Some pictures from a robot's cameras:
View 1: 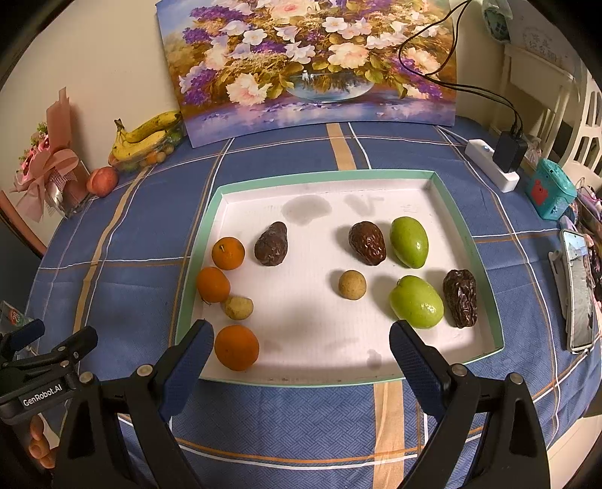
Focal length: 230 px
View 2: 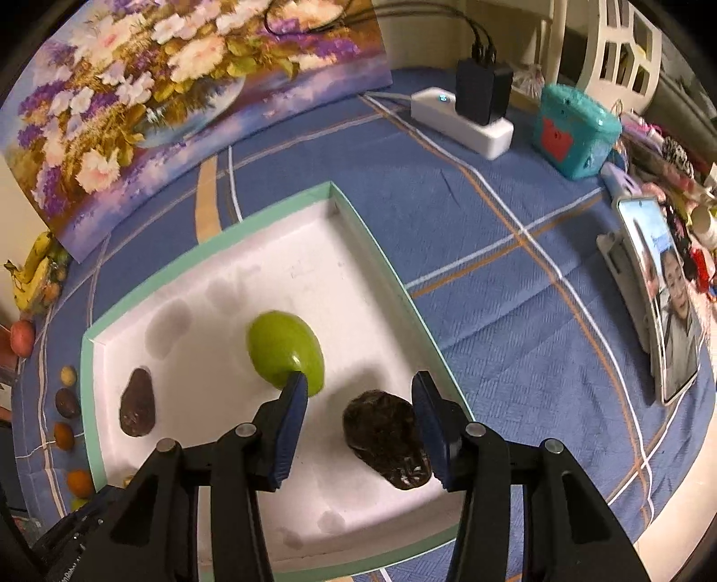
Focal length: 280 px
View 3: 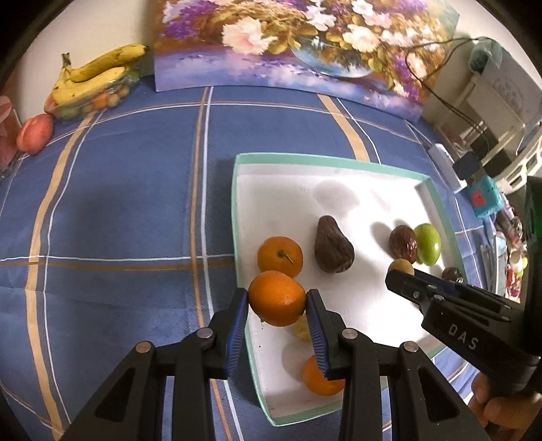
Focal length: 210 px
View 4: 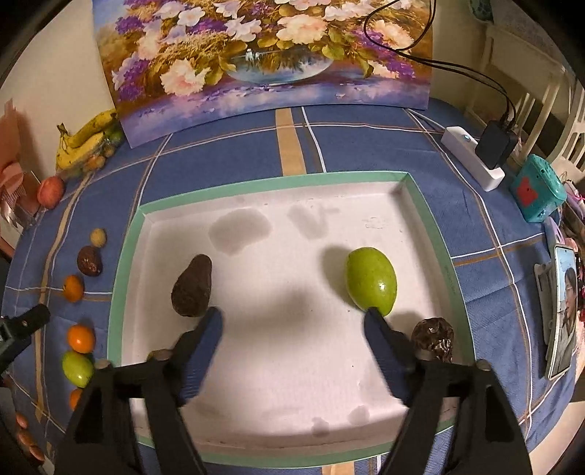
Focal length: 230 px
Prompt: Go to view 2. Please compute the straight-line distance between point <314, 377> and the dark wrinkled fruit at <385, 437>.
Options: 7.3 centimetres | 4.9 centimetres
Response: 4.9 centimetres

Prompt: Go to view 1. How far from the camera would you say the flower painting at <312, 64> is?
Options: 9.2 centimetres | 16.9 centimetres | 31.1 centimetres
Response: 31.1 centimetres

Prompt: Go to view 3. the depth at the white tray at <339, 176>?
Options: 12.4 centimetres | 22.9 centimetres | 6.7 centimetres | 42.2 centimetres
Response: 22.9 centimetres

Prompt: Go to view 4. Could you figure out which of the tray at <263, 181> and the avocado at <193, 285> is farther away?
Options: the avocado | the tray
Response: the tray

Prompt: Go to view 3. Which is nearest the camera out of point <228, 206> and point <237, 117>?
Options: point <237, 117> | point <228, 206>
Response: point <228, 206>

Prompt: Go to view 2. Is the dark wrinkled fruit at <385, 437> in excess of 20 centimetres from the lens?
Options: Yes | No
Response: No

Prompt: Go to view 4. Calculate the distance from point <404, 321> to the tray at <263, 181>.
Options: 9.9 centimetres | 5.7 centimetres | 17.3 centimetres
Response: 17.3 centimetres

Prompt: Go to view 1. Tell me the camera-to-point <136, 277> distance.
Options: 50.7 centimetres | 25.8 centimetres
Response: 25.8 centimetres

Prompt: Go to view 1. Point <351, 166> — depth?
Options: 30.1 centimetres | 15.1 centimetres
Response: 30.1 centimetres

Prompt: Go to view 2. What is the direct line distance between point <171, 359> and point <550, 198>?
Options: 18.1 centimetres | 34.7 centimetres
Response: 34.7 centimetres

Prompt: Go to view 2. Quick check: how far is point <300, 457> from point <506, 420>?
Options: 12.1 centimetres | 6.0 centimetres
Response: 12.1 centimetres

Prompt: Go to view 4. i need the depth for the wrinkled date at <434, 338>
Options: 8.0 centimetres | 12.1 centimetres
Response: 12.1 centimetres

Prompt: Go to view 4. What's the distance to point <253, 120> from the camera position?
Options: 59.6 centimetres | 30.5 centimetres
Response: 30.5 centimetres

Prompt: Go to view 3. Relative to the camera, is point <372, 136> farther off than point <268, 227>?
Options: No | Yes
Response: Yes

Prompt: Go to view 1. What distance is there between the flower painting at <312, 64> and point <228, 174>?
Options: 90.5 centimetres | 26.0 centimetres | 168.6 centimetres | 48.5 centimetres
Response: 26.0 centimetres

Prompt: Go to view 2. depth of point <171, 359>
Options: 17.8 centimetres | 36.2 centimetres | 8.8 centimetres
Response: 17.8 centimetres

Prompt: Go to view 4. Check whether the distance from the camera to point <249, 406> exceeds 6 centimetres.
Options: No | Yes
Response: Yes

